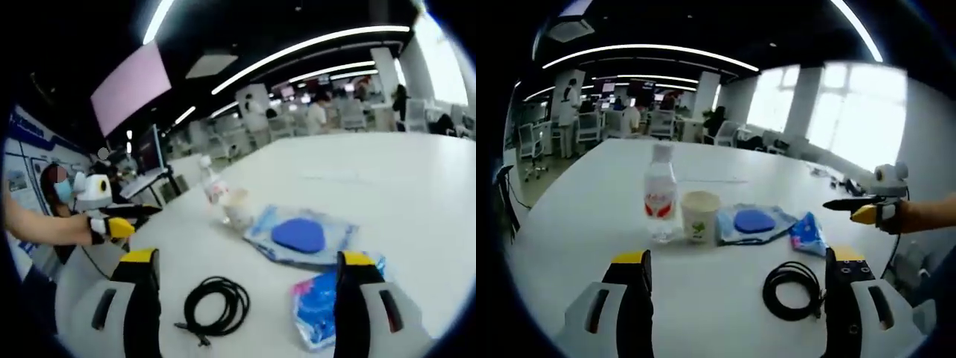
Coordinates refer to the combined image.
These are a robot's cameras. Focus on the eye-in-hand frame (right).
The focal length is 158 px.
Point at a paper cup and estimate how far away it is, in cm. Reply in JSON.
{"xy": [700, 216], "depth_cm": 25.3}
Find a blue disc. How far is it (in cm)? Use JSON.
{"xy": [752, 222], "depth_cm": 36.7}
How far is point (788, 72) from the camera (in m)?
2.941
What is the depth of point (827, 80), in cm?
205.7
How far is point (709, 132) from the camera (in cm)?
291.1
